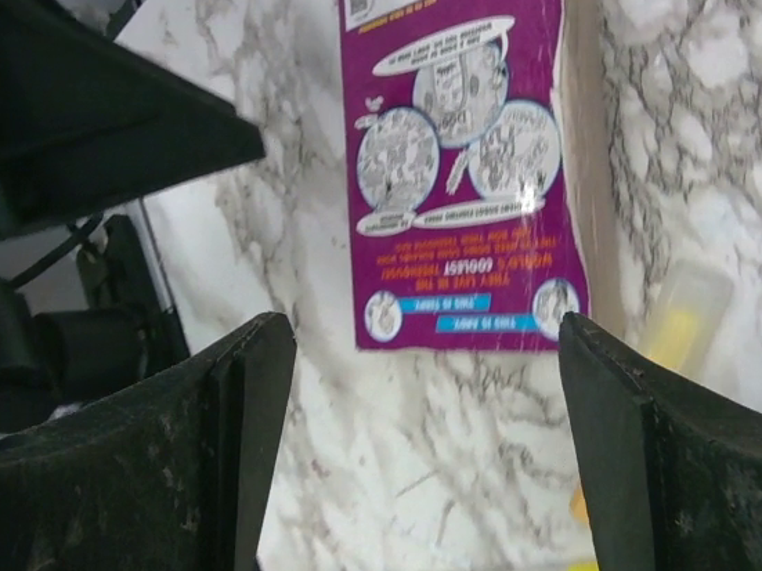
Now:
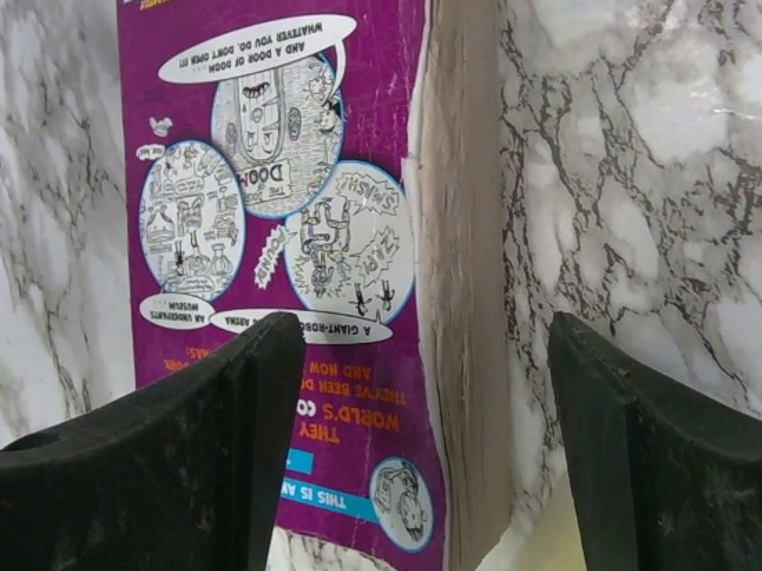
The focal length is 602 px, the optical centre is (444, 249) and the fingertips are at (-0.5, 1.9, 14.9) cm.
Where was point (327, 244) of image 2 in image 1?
[498, 156]
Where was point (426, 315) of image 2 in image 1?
[571, 181]
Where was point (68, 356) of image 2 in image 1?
[281, 288]
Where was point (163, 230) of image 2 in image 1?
[376, 170]
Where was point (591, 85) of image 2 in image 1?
[660, 48]
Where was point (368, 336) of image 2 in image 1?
[528, 208]
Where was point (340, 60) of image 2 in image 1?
[505, 43]
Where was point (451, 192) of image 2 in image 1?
[580, 111]
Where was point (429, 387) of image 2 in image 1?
[575, 228]
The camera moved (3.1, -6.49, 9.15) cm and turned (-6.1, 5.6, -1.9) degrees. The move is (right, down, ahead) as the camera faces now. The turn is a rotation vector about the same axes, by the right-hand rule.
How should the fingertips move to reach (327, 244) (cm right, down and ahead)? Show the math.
Match in image 1: (498, 156)
Lens distortion: small
With the camera's turn undone = (498, 156) rotated by (6.1, -5.6, 1.9) degrees = (444, 90)
Parallax in y = 90 − 244 = -154 px
Pixels from centre = 90 − 249 = -159 px
Depth = (focal length × move down − pixels from centre × move ahead) / parallax = (602 × (-6.49) − (-159) × 9.15) / (-154) = (-3906.98 − (-1454.85)) / (-154) = -2452.13 / (-154) = 15.9 cm
Right of the camera = (x − centre x) × depth / focal length = (327 − 444) × 15.9 / 602 = -3.1 cm
Down from the camera = (y − centre y) × depth / focal length = (244 − 249) × 15.9 / 602 = -0.1 cm
From the fingertips = (right, down, depth) − fingertips = (-3.1, -0.1, 15.9) − (-0.5, 1.9, 14.9) = (-2.6, -2.0, 1.0) cm
Would the fingertips close on that exact spot? no
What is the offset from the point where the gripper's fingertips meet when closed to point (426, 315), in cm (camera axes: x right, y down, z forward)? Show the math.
Match in image 1: (571, 181)
Lens distortion: small
With the camera's turn undone = (571, 181) rotated by (6.1, -5.6, 1.9) degrees = (515, 120)
Parallax in y = 120 − 315 = -195 px
Pixels from centre = 120 − 249 = -129 px
Depth = (focal length × move down − pixels from centre × move ahead) / parallax = (602 × (-6.49) − (-129) × 9.15) / (-195) = (-3906.98 − (-1180.35)) / (-195) = -2726.63 / (-195) = 14.0 cm
Right of the camera = (x − centre x) × depth / focal length = (426 − 444) × 14.0 / 602 = -0.4 cm
Down from the camera = (y − centre y) × depth / focal length = (315 − 249) × 14.0 / 602 = 1.5 cm
From the fingertips = (right, down, depth) − fingertips = (-0.4, 1.5, 14.0) − (-0.5, 1.9, 14.9) = (0.1, -0.4, -0.9) cm
Would the fingertips close on that exact spot? yes
